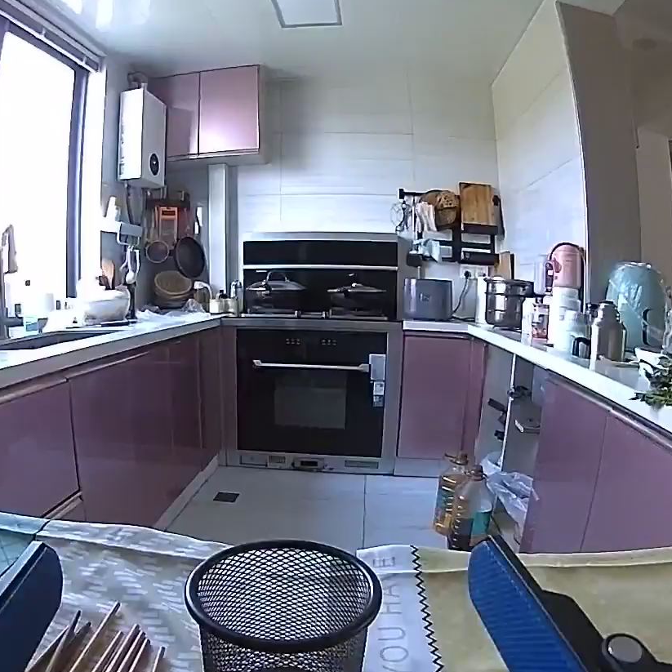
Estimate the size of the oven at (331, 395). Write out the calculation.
Physical span ≈ 86.5 cm
Opposite edges: (228, 391), (398, 398)
Apparent span = √((398 − 228)² + (398 − 391)²) = 170 px
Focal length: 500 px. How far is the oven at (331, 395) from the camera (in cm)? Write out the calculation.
Distance = focal length × physical span ÷ apparent span = 500 × 86.5 ÷ 170 = 254.4 cm
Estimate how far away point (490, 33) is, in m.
1.76
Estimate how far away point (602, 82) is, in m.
1.30
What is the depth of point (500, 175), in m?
2.51
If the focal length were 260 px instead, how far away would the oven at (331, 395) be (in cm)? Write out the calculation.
Distance = focal length × physical span ÷ apparent span = 260 × 86.5 ÷ 170 = 132.3 cm
